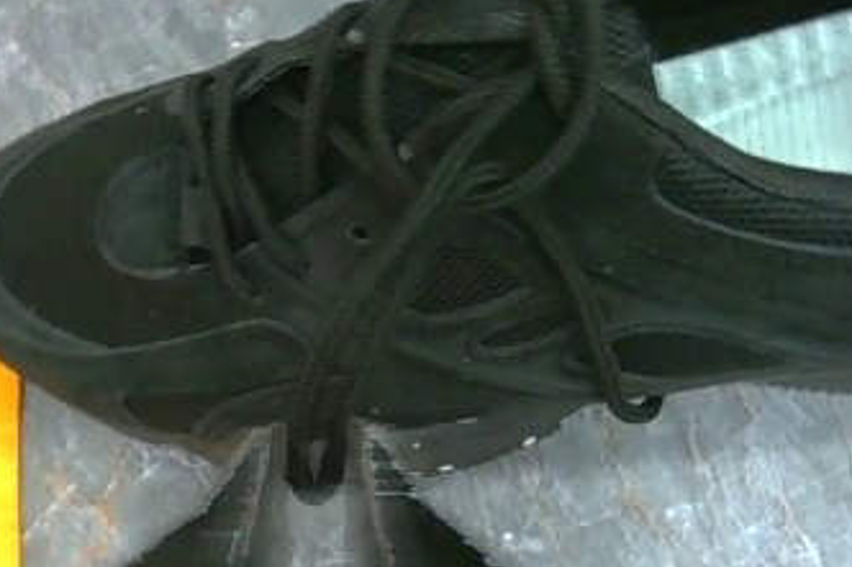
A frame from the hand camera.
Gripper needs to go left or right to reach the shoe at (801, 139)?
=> Right.
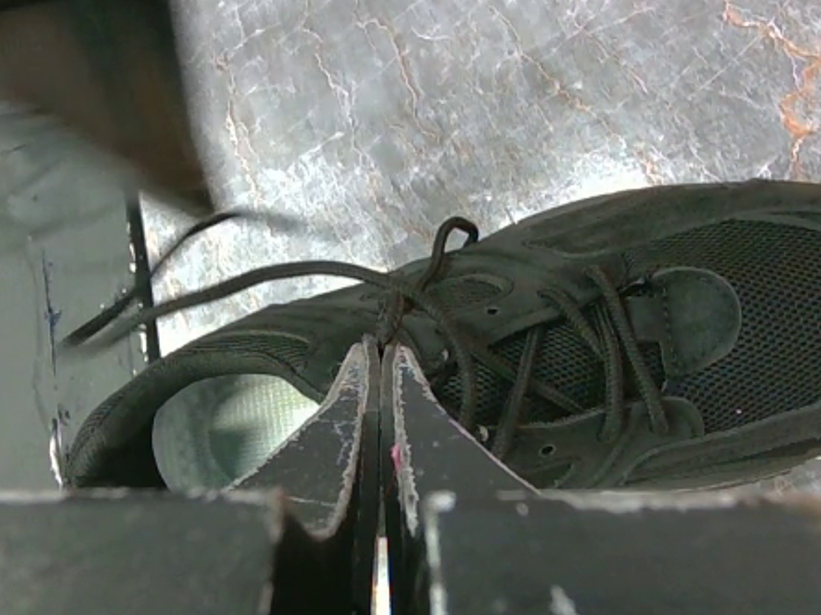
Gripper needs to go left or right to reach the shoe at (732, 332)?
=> Right.
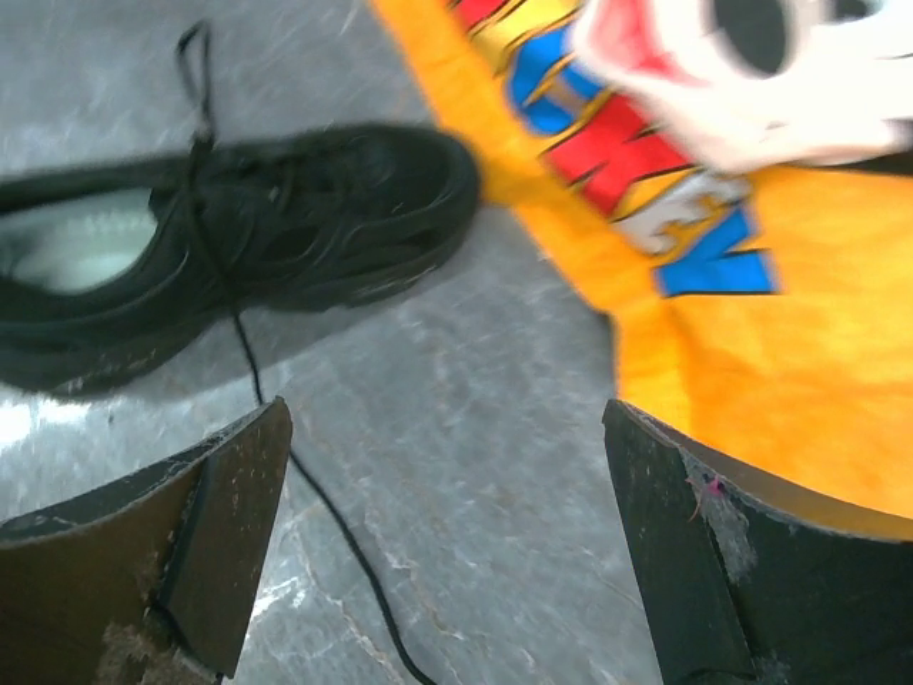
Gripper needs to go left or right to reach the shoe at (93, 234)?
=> Left.
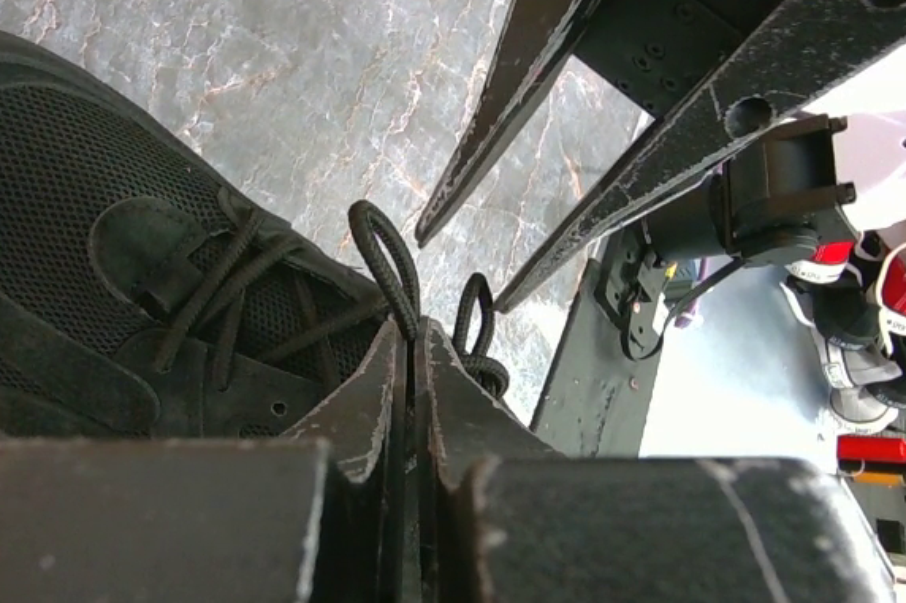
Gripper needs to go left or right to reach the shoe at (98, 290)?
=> Left.
